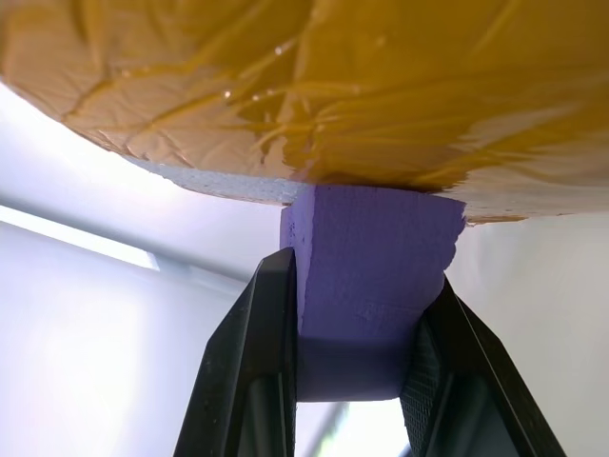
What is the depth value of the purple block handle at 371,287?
Around 0.07 meters.
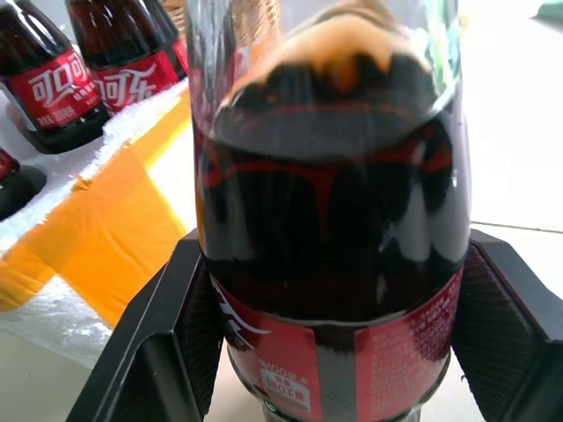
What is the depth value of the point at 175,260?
Around 0.07 meters.
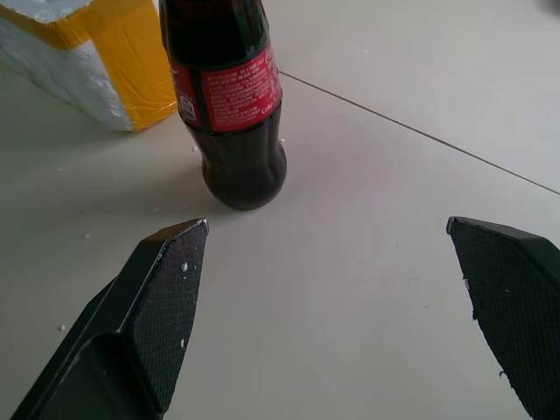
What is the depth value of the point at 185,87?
Around 0.16 meters.
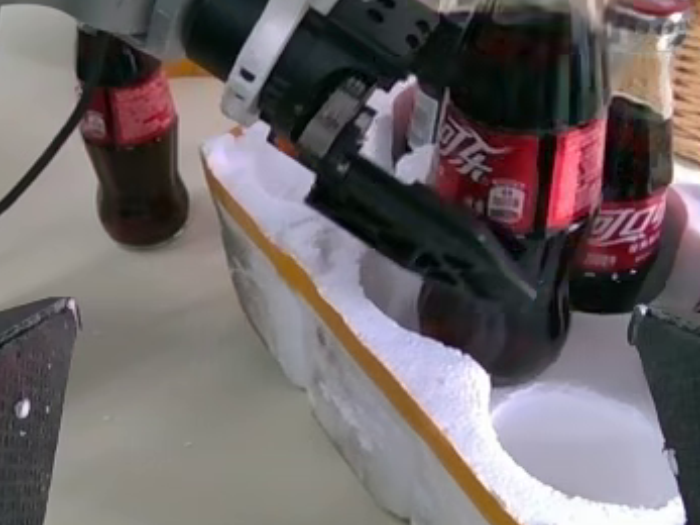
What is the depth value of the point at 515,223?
Around 0.27 meters.
